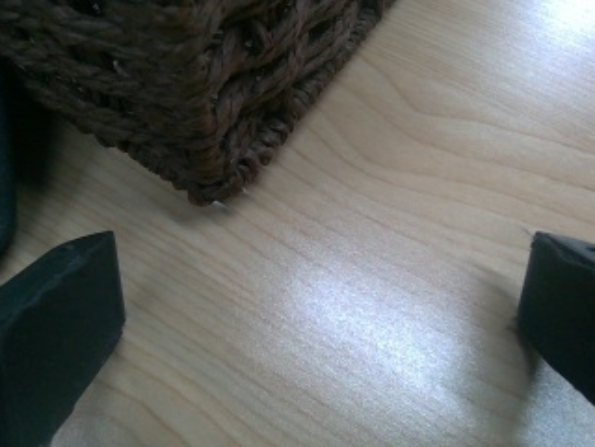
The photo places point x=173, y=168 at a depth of 91 mm.
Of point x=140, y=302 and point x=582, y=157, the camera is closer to point x=140, y=302.
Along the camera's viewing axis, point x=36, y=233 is 110 mm out.
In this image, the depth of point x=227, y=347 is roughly 98 mm.
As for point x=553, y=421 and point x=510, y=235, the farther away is point x=510, y=235.
